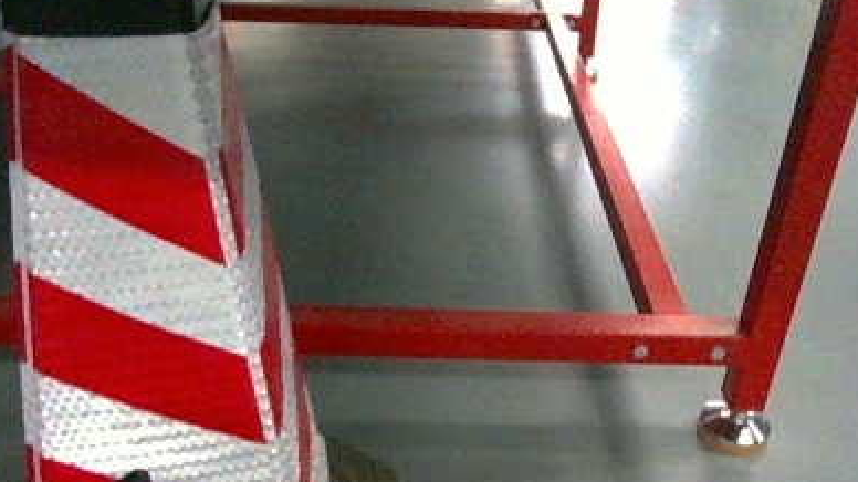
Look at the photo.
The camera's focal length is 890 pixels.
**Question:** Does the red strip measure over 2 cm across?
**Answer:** yes

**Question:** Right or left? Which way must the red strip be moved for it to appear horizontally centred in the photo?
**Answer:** right

